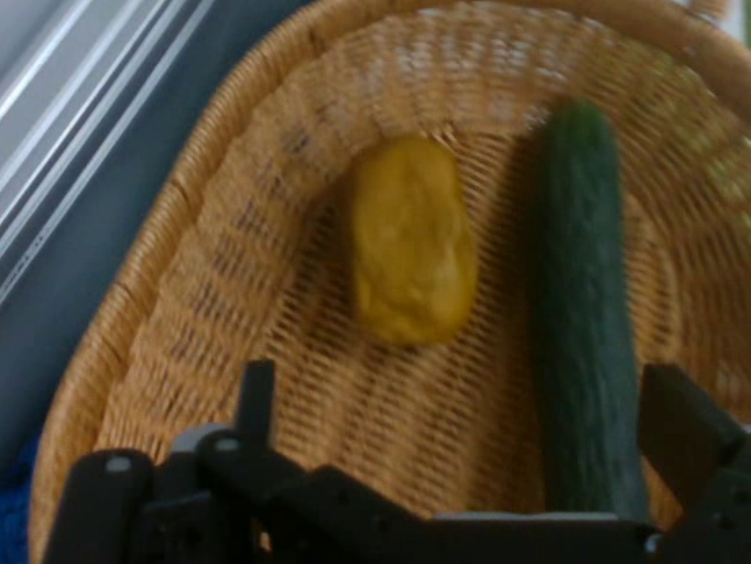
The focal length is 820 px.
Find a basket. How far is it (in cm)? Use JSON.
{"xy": [289, 67], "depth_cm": 35.9}
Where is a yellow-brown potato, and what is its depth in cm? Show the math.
Location: (412, 258)
Opposite edges: (406, 135), (419, 345)
Size in the image = √((419 − 406)² + (345 − 135)²) = 210 px
True size ≈ 8.9 cm
Depth = focal length × true size ÷ size in the image = 820 × 8.9 ÷ 210 = 34.8 cm
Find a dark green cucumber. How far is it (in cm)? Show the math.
Location: (585, 305)
Opposite edges: (531, 317), (628, 309)
Size in the image = √((628 − 531)² + (317 − 309)²) = 97 px
True size ≈ 3.8 cm
Depth = focal length × true size ÷ size in the image = 820 × 3.8 ÷ 97 = 32.1 cm
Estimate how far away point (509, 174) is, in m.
0.40
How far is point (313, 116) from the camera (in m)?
0.39
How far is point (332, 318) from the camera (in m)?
0.38
